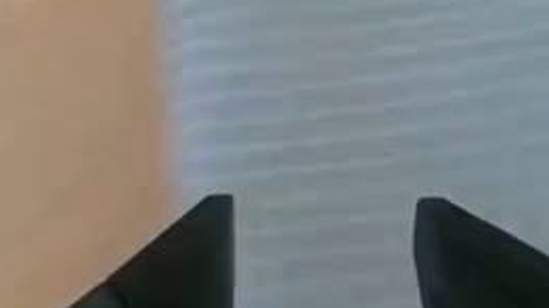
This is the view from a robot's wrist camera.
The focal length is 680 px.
Question: Is pixel (x=350, y=235) less than 40 cm away from where the picture was taken? Write 1 for yes and 0 for no.
Answer: 1

Question: I want to know how far pixel (x=101, y=57) is from the camera. Use cm. Tell me briefly.
Answer: Looks like 18.6 cm.

Question: please estimate depth for pixel (x=51, y=204)
Use cm. Tell me briefly.
Answer: Maybe 17.8 cm.

Question: how far between pixel (x=512, y=17) and pixel (x=342, y=147)
Use cm. Answer in a sentence.
Answer: I'd say 5.7 cm.

Question: Distance from camera to pixel (x=361, y=149): does it exceed 40 cm? Write 1 for yes and 0 for no.
Answer: 0

Question: Of pixel (x=191, y=225) and pixel (x=342, y=147), is the latter farther from the camera? Write 1 for yes and 0 for no.
Answer: 1

Question: Distance between pixel (x=101, y=57) and pixel (x=51, y=204) please
Use cm. Answer in a sentence.
Answer: I get 4.2 cm.

Question: Could you estimate how far pixel (x=512, y=17) is from the camera (cm)? Tell me briefly.
Answer: Close to 17.9 cm.

